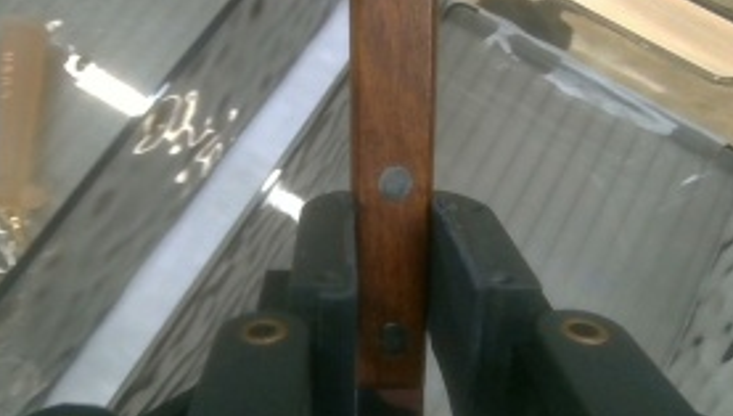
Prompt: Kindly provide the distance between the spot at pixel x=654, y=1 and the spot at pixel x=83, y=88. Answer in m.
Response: 0.229 m.

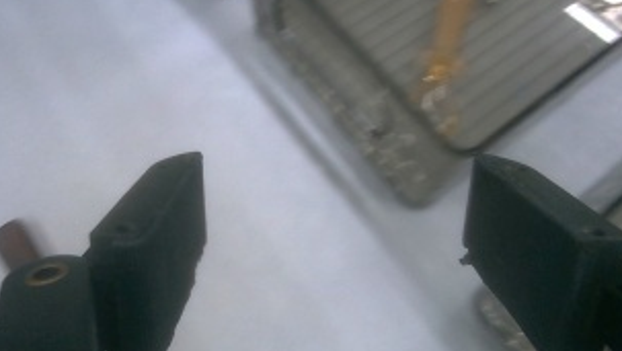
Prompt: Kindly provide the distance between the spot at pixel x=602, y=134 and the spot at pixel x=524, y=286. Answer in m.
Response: 0.213 m.

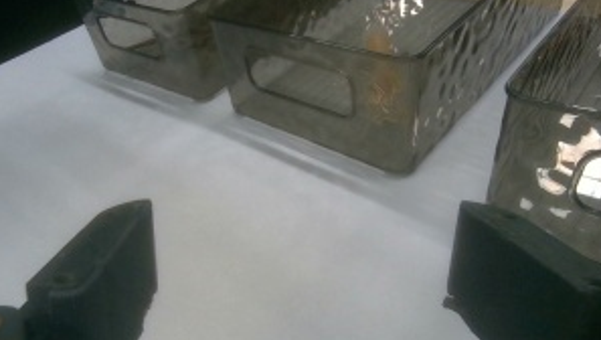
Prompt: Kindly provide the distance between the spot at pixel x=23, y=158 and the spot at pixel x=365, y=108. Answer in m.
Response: 0.268 m.

